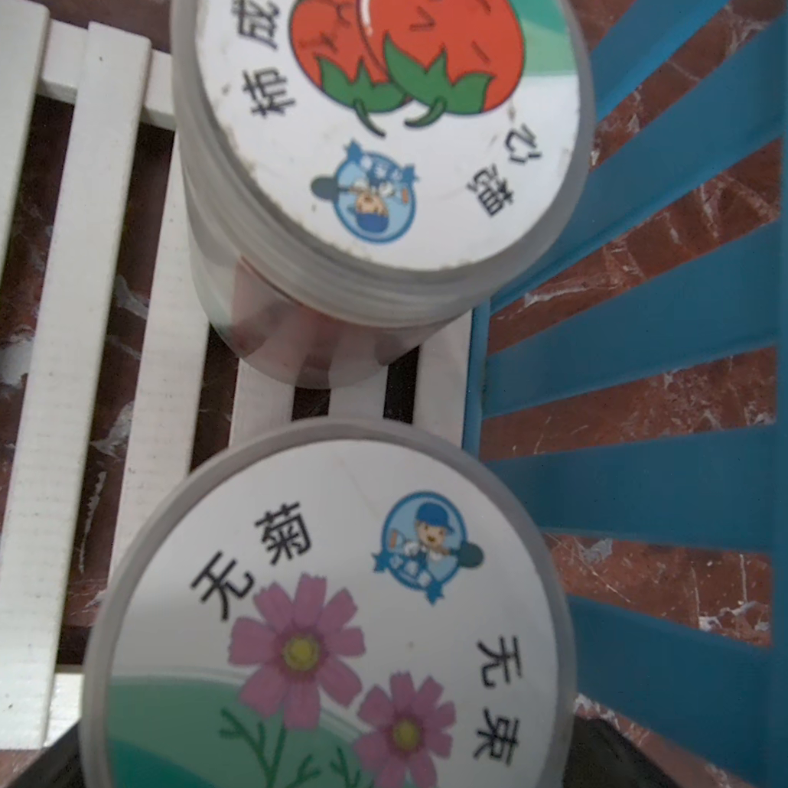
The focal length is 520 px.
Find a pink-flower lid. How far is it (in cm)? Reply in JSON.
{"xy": [333, 658], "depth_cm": 8.3}
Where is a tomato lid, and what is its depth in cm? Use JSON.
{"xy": [398, 100], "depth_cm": 9.5}
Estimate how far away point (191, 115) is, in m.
0.088
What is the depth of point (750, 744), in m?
0.085
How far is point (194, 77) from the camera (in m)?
0.087
